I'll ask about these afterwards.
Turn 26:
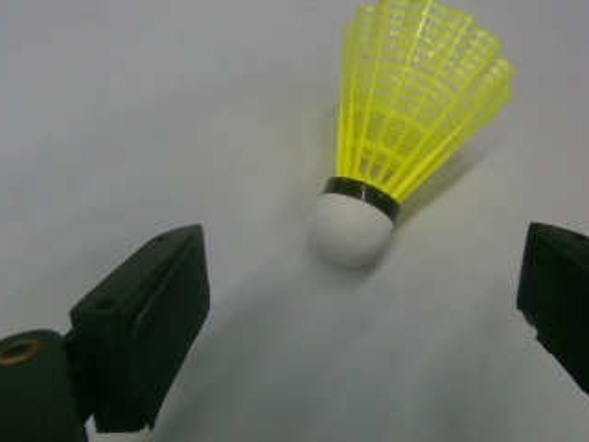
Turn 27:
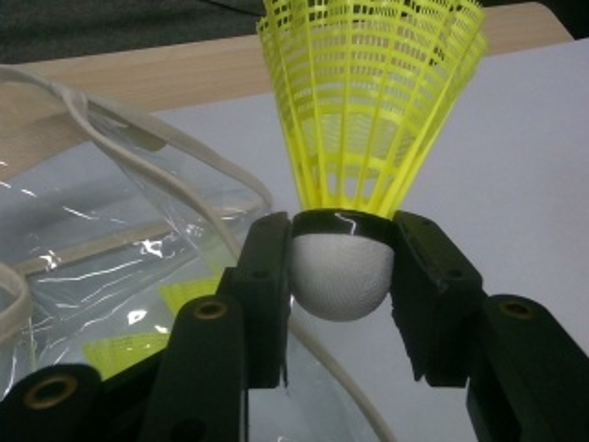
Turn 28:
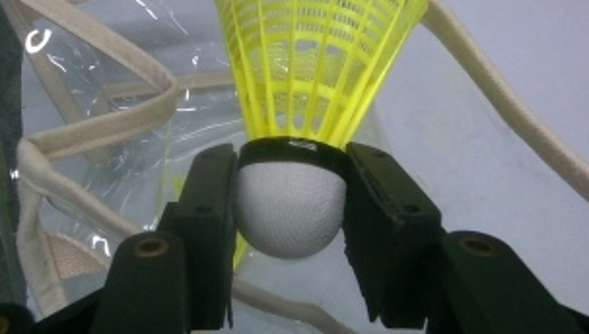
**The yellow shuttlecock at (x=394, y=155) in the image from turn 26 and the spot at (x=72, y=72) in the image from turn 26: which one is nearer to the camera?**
yellow shuttlecock at (x=394, y=155) in the image from turn 26

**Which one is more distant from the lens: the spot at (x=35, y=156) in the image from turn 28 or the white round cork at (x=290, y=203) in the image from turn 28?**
spot at (x=35, y=156) in the image from turn 28

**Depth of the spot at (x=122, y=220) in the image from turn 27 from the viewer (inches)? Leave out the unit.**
12.9

